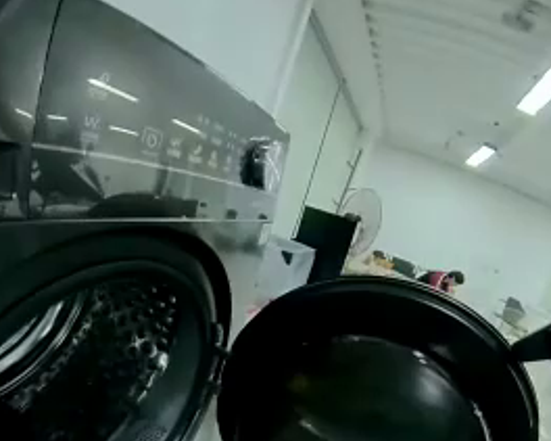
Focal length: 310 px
Operator: Measure point (472, 97) to point (405, 189), straight line. [m] Round it.
Robot: 2.3 meters.
Operator: From where the camera sits, does point (405, 189) lie nearer than point (472, 97)? Reply YES or NO.
Robot: NO.
Operator: How much is the distance from point (491, 82) to point (61, 333) (m)? Round it.
Robot: 3.7 meters.
Operator: Which one is farther, camera-wise: point (345, 42) or point (253, 138)?
Robot: Point (345, 42).
Operator: Taking depth into account, what's the distance between point (489, 187) and point (345, 42) (m)? Round it.
Robot: 3.6 meters.
Operator: How far into the scene is point (491, 82), counting from the camera (m)? Round it.
Robot: 2.8 meters.
Operator: Which lies at the greater depth: point (61, 333) or point (489, 187)?
Robot: Point (489, 187).
